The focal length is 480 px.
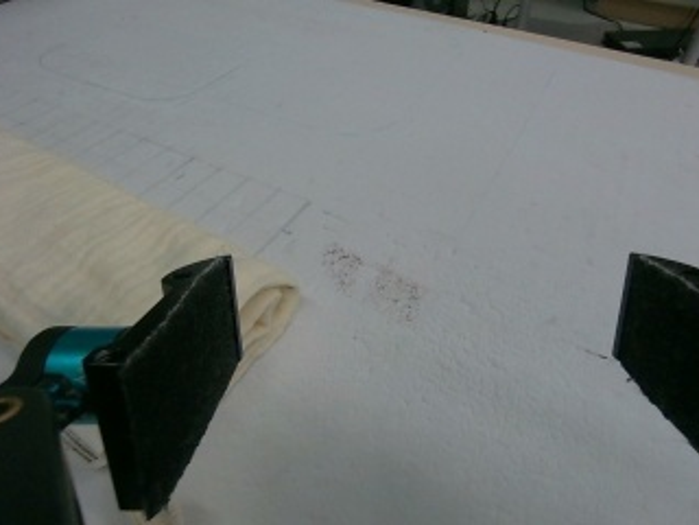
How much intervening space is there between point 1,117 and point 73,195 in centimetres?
14.7

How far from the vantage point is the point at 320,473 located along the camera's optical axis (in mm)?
149

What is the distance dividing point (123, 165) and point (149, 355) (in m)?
0.229

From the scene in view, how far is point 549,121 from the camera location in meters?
0.291

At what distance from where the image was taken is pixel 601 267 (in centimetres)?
20.5

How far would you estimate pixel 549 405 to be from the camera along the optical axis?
6.35 inches

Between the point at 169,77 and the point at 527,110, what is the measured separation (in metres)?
0.247

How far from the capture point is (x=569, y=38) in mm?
1986

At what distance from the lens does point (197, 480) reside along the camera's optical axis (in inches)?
5.85

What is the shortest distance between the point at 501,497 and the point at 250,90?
0.286 metres

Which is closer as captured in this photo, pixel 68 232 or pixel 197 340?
pixel 197 340

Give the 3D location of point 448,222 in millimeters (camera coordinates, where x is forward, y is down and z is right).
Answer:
(228, -20, 48)

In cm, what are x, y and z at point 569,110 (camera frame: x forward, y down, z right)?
(30.0, -9.9, 14.3)

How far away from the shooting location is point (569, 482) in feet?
0.470

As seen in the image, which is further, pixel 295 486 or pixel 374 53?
pixel 374 53

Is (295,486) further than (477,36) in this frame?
No

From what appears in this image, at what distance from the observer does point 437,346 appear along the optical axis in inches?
7.05

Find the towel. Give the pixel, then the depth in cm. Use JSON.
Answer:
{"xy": [33, 239], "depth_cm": 19.1}
